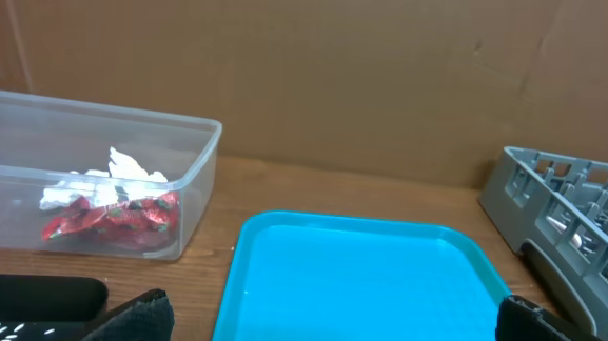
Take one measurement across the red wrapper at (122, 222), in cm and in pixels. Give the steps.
Physical span: about 12.4 cm
Opposite edges: (45, 227), (177, 219)
Span in the image = sqrt((177 - 45)^2 + (227 - 219)^2) = 132 px
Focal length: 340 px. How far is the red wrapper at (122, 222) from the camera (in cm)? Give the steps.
Depth = focal length * physical span / span in the image = 340 * 12.4 / 132 = 31.9 cm
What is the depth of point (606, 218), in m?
0.554
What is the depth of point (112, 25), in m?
0.503
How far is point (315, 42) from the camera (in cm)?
51.9
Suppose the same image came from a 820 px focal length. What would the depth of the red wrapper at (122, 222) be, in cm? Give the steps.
Depth = focal length * physical span / span in the image = 820 * 12.4 / 132 = 77.0 cm
